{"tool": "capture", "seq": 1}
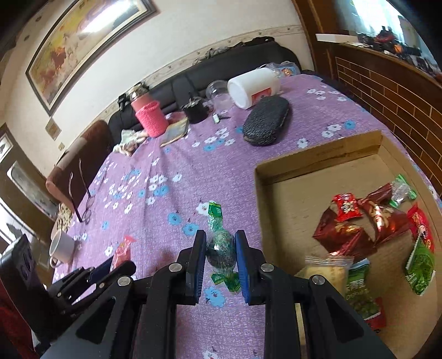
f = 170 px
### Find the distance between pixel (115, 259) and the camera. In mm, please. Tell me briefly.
Approximately 162 millimetres.

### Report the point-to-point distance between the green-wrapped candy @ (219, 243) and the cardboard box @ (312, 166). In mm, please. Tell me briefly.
Just about 161 millimetres.

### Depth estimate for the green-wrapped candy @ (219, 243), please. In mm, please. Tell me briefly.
110 millimetres, roughly.

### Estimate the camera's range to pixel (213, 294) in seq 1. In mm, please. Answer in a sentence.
I'd say 156 millimetres.

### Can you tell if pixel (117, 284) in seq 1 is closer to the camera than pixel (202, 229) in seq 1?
yes

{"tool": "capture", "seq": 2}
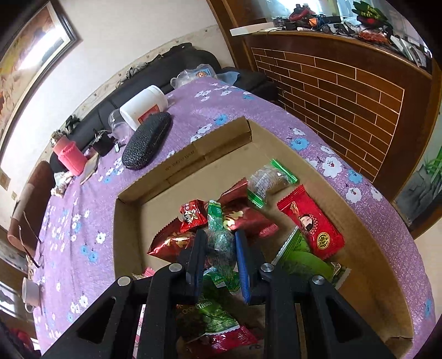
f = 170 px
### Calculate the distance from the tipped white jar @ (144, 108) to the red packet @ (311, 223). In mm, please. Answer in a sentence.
It comes to 405 millimetres.

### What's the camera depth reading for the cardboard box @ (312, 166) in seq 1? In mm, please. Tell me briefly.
About 193 millimetres from the camera.

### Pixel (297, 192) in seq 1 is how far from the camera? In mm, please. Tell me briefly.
Roughly 194 millimetres.

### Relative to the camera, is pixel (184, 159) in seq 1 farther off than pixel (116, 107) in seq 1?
no

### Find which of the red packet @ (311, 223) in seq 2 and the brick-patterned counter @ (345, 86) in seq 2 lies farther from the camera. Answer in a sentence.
It's the brick-patterned counter.

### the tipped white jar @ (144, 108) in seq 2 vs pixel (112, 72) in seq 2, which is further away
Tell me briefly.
Pixel (112, 72) in seq 2, by depth.

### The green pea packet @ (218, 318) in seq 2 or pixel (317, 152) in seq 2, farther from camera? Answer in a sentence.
I'd go with pixel (317, 152) in seq 2.

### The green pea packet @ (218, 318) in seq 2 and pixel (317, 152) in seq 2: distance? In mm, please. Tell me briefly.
roughly 179 millimetres

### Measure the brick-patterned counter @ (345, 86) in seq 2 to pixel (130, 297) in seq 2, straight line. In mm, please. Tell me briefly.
Around 808 millimetres.

